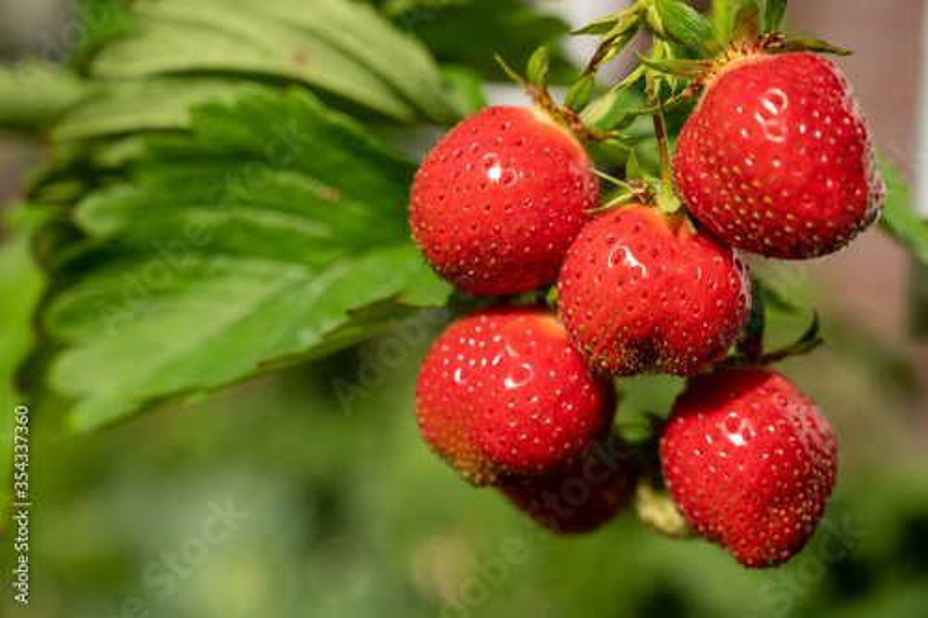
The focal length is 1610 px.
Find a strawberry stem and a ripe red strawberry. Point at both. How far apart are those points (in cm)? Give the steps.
Strawberry stem: at (661, 151), depth: about 22.5 cm
Ripe red strawberry: at (780, 158), depth: about 21.2 cm
Offset across the image: about 1.4 cm
Depth offset = 22.5 - 21.2 = 1.3 cm
Straight-line distance = sqrt(offset across the image^2 + depth offset^2) = sqrt(1.4^2 + 1.3^2) = 1.9 cm
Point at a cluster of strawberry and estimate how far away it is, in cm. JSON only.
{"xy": [641, 305], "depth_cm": 22.6}
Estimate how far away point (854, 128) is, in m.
0.214
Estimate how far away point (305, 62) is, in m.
0.308
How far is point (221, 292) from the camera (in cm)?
29.6
